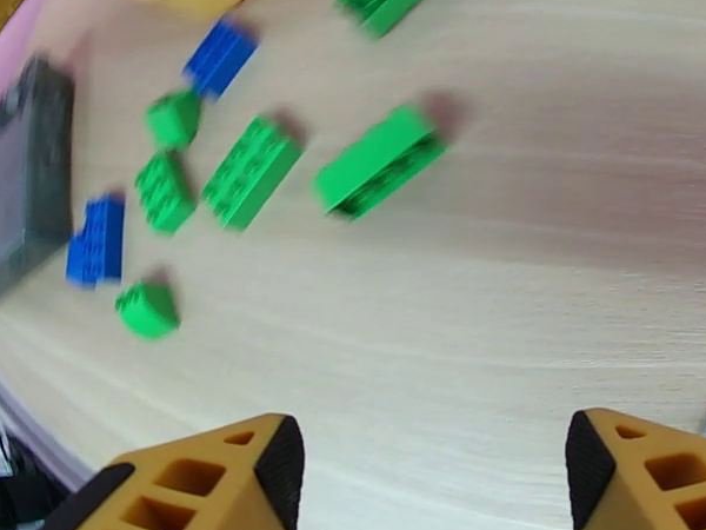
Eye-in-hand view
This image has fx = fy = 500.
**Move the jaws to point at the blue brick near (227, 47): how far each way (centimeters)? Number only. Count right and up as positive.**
[-13.5, 3.3]

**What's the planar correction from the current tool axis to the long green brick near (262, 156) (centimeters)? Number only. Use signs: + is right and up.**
[-9.5, -2.0]

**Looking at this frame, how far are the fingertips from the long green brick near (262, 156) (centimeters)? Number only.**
21.6

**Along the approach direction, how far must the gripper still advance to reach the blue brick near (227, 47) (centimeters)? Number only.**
25.5

